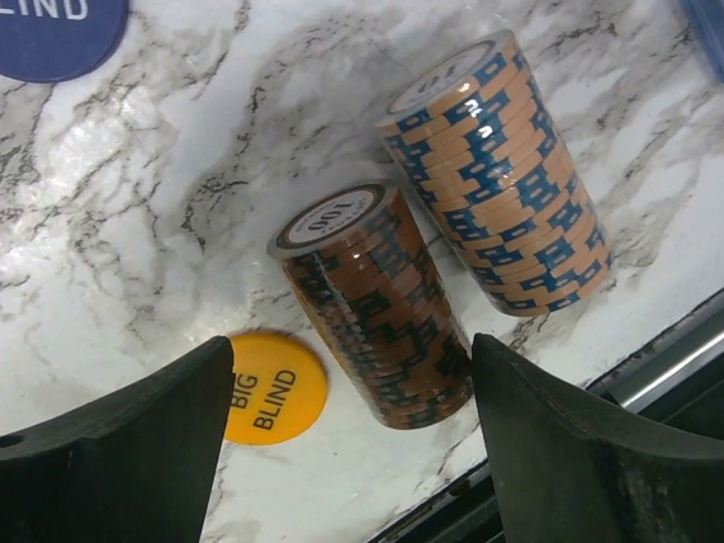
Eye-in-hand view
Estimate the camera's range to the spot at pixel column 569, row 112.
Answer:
0.153 metres
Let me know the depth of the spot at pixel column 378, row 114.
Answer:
0.146 metres
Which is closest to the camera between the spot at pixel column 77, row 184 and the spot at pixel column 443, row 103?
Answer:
the spot at pixel column 443, row 103
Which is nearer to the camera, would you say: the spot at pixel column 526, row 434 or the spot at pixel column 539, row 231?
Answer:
the spot at pixel column 526, row 434
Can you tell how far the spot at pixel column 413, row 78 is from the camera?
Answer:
0.143 metres
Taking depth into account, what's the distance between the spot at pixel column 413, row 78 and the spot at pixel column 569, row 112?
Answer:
0.051 metres
